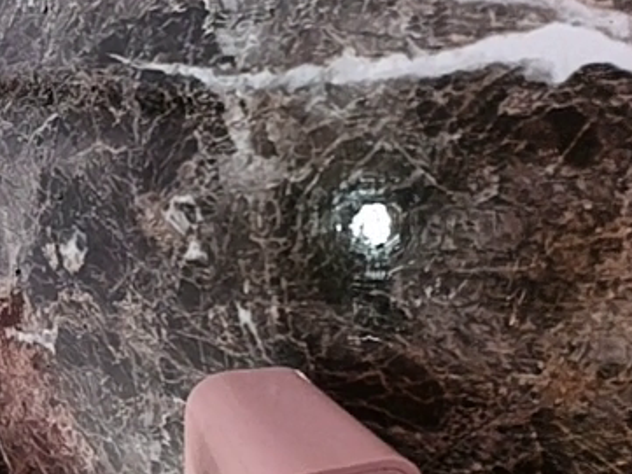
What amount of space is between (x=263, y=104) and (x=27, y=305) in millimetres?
130

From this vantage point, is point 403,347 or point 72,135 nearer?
point 403,347

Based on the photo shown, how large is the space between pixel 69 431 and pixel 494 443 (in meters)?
0.148

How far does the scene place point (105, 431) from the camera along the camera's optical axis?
171 millimetres

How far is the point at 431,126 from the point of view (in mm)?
101

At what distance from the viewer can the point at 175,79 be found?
139 millimetres

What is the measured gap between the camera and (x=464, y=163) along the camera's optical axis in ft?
0.321

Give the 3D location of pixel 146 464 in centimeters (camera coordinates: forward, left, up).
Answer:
(16.0, 4.8, -6.6)

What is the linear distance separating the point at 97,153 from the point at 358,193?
0.289ft

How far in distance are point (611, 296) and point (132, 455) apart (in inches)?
5.44

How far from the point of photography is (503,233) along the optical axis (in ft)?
0.311

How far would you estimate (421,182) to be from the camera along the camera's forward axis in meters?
0.103

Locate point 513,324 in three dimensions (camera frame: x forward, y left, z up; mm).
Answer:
(95, -33, -15)

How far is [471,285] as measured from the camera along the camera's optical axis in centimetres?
9.9

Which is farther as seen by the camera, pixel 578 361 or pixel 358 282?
pixel 358 282

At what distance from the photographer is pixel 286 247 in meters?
0.122

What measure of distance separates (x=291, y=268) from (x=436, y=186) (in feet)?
0.119

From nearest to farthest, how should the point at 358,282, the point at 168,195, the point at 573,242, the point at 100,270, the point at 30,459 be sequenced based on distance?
the point at 573,242 → the point at 358,282 → the point at 168,195 → the point at 100,270 → the point at 30,459

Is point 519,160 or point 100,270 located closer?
point 519,160

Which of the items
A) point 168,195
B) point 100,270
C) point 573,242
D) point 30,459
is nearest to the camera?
point 573,242

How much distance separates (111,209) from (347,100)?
8.1 cm

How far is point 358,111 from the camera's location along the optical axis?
0.360 feet

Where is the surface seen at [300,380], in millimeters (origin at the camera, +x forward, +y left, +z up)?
(111, 3, -27)
